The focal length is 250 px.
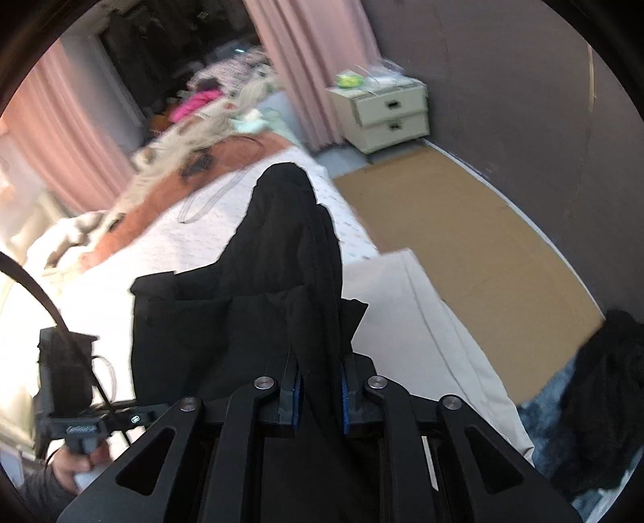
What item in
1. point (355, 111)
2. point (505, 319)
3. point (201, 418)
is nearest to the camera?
point (201, 418)

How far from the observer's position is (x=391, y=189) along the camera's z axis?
1216 millimetres

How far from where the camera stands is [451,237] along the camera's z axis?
3.070ft

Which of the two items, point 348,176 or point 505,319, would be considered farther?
point 348,176

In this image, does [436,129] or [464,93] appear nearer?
[464,93]

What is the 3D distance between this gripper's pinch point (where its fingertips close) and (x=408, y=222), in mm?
1041

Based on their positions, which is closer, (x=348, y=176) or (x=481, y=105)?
(x=481, y=105)

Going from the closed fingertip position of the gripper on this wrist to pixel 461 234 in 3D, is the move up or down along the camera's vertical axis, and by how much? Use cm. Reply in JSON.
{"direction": "up", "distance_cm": 20.9}

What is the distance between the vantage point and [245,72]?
131.1cm

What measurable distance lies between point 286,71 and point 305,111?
30.6 centimetres

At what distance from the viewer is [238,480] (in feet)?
0.131

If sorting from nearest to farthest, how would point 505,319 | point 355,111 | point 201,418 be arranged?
point 201,418
point 505,319
point 355,111

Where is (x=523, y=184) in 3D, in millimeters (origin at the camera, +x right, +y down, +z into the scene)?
(924, -412, 811)

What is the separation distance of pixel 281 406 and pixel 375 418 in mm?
29

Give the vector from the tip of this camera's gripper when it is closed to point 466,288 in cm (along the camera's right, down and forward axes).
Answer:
(52.4, 0.7, 66.5)

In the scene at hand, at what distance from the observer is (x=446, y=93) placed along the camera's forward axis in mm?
949

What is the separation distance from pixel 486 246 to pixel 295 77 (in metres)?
1.402

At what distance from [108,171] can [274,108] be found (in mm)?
1233

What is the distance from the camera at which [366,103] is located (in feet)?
3.695

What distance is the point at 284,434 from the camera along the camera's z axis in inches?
2.61

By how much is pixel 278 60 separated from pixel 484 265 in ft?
5.058

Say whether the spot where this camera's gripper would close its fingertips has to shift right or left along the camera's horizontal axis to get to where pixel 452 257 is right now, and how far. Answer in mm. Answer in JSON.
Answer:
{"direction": "right", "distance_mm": 514}

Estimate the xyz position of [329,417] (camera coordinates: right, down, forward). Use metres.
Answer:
(0.005, 0.055, 0.089)

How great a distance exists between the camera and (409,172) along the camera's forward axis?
4.130 ft

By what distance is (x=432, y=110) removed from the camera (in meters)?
1.150

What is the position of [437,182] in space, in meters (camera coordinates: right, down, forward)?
(0.618, -0.482, 1.153)

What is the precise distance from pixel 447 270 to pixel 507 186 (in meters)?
0.604
